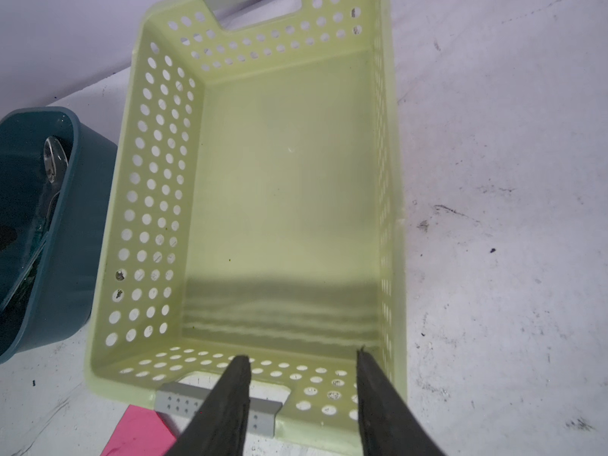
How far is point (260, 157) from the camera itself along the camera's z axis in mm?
257

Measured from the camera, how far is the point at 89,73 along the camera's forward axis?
38.6cm

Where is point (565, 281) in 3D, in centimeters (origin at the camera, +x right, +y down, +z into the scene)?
(17.8, 3.4, 17.9)

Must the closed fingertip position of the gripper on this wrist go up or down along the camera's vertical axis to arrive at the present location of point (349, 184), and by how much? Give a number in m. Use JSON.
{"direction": "up", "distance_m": 0.084}

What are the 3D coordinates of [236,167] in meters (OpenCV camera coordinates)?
(-0.071, -0.060, 0.263)

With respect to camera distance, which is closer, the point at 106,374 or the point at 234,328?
the point at 106,374

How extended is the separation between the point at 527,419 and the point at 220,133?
0.335m

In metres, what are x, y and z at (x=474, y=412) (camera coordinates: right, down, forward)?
(0.117, 0.119, 0.182)

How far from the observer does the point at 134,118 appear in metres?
0.211

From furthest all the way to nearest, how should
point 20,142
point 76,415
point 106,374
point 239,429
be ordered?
point 20,142, point 76,415, point 106,374, point 239,429

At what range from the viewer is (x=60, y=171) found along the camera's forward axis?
328 millimetres

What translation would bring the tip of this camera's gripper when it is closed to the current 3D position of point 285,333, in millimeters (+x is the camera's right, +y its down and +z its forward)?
(-13, 38, 129)

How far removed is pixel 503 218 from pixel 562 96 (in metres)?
0.099

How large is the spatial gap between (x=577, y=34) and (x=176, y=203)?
362 mm

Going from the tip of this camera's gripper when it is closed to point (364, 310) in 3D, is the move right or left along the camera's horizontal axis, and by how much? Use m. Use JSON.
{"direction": "right", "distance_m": 0.052}

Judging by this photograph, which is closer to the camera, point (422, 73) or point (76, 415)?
point (422, 73)

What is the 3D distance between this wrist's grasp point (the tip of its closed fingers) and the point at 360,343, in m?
0.127

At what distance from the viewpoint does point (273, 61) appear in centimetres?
26.0

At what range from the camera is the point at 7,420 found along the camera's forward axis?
30.3 centimetres

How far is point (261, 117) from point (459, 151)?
186 mm

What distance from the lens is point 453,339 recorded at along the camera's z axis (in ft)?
0.630

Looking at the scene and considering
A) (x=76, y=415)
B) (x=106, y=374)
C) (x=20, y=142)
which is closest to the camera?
(x=106, y=374)

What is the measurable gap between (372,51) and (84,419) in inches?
18.00

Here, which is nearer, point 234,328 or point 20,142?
point 234,328

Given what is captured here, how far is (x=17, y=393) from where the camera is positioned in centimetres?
30.6

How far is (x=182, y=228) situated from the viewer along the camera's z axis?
0.839ft

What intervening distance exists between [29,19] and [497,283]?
0.571m
